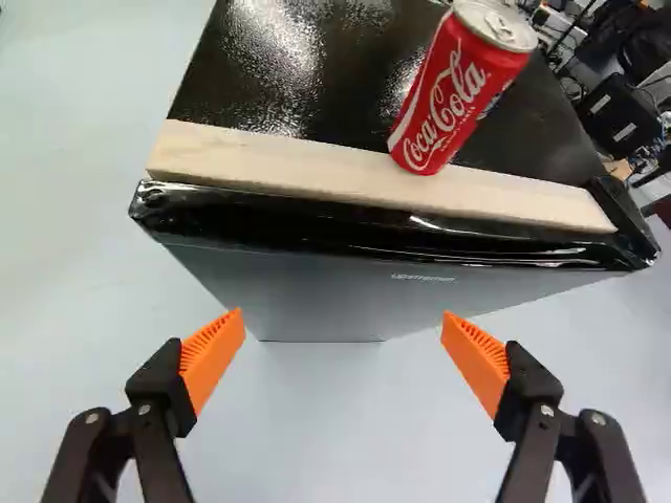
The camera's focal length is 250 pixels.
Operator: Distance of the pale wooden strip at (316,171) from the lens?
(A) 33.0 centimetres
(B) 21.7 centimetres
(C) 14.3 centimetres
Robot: B
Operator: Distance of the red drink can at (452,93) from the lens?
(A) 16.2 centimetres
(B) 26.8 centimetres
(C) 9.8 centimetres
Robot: A
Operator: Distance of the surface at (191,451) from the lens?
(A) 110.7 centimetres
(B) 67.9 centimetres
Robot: B
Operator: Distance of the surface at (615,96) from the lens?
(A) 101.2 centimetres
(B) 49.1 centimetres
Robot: A
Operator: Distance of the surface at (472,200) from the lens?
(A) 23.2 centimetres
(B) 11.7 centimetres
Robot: A
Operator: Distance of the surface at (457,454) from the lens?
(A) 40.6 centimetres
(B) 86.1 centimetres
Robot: B
